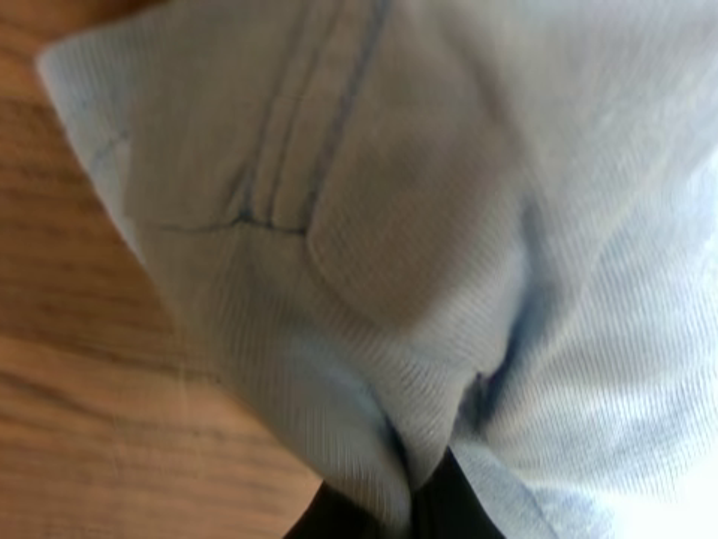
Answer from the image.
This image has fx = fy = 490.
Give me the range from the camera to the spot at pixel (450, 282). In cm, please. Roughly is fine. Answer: It's 9 cm away.
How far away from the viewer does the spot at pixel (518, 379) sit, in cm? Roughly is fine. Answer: It's roughly 9 cm from the lens.
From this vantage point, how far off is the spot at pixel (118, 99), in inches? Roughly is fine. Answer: Maybe 3 in.
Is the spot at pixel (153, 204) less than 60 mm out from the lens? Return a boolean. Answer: false
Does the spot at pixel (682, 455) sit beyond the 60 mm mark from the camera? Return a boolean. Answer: true
